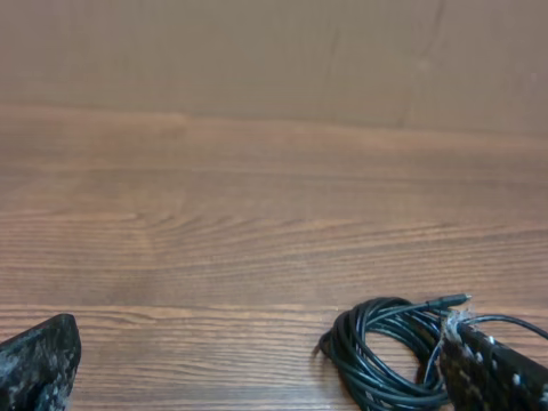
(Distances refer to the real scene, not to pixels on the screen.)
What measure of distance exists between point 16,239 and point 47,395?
1.123 feet

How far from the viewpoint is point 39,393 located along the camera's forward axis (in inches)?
3.16

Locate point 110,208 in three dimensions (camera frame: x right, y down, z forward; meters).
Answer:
(-0.182, 0.003, 0.406)

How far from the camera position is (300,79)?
59.0cm

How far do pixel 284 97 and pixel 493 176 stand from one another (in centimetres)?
34.0

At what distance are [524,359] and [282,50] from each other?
21.96 inches

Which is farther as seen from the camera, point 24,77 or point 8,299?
point 24,77

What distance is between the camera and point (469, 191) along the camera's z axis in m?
0.52

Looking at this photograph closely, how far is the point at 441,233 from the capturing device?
0.44m

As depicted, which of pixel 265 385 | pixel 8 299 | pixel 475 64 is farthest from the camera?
pixel 475 64

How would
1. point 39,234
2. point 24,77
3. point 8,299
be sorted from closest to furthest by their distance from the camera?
point 8,299 → point 39,234 → point 24,77

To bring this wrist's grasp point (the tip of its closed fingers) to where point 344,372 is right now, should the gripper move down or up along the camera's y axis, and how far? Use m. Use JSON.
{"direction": "down", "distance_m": 0.084}

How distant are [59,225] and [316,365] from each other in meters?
0.29

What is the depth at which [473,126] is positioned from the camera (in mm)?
667

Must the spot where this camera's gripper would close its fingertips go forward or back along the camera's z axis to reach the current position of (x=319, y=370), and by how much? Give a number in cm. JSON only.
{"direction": "forward", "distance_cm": 19.4}

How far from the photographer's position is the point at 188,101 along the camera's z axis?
1.953ft

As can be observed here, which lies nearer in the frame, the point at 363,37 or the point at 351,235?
the point at 351,235

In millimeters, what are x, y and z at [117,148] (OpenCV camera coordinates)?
(-215, -77, 501)

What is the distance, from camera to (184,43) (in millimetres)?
543

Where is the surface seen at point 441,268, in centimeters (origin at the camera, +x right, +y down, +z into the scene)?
(17.5, 6.7, 39.1)

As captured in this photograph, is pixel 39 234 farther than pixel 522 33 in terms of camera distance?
No

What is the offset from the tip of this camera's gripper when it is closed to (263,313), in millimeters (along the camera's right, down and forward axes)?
(-7, 60, 229)

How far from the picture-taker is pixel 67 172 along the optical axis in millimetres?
448

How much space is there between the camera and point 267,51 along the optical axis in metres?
0.56

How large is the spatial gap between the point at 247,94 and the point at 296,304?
38.0 centimetres

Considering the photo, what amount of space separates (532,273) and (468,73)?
1.174ft

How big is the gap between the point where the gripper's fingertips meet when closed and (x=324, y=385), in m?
0.22
